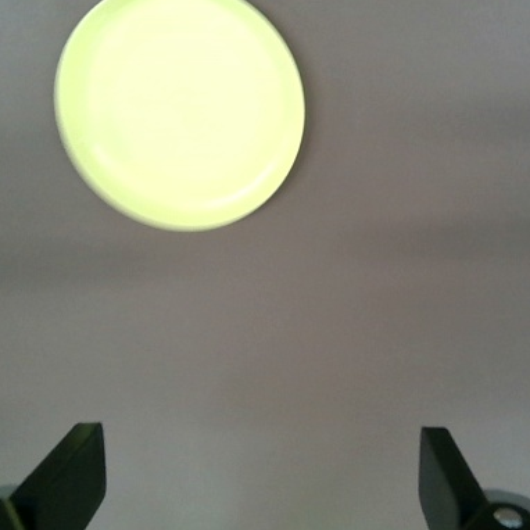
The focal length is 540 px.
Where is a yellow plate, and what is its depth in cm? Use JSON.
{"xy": [181, 110], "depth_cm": 41.8}
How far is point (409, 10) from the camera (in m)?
0.396
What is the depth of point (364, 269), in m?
0.476
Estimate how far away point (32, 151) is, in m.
0.433
